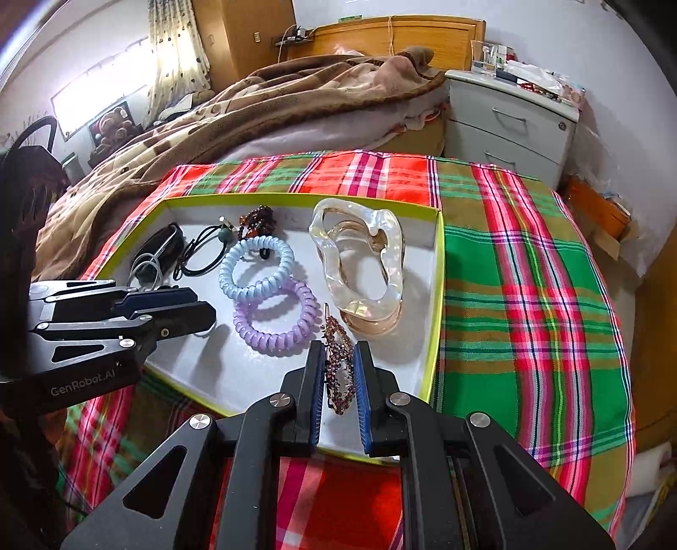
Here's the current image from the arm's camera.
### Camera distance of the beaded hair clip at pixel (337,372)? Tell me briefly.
12.1 centimetres from the camera.

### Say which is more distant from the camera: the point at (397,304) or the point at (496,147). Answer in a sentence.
The point at (496,147) lies farther out.

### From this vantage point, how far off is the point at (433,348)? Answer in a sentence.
I'd estimate 10.4 centimetres.

